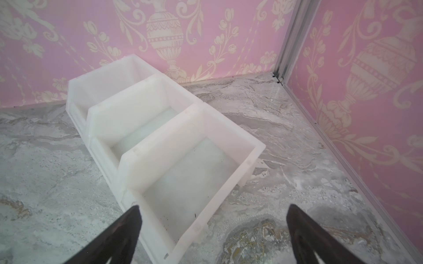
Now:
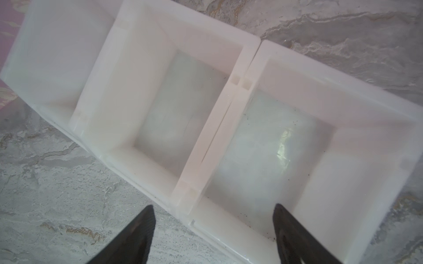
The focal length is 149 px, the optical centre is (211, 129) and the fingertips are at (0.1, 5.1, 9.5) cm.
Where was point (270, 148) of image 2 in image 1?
[201, 172]
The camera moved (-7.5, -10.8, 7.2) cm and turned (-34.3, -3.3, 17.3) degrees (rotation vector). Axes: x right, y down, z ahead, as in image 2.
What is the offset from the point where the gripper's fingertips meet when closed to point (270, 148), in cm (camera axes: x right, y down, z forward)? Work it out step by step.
In image 1: (201, 172)
Lens distortion: small
With the camera's turn undone = (201, 172) rotated by (34.3, 3.3, -17.3) degrees = (209, 81)
Parallax in y = 81 - 148 = -67 px
Pixels from centre = 81 - 129 = -48 px
Depth = (focal length * move down - pixels from centre * move ahead) / parallax = (149 * (-10.8) - (-48) * 7.2) / (-67) = (-1609.2 - (-345.6)) / (-67) = -1263.6 / (-67) = 18.9 cm
Right of the camera ≈ 7.4 cm
Down from the camera ≈ 2.2 cm
Offset = (right, down, depth) - fingertips = (7.4, 2.2, 18.9) - (0.1, 5.1, 9.5) = (7.3, -2.9, 9.4) cm
Between the fingers? no
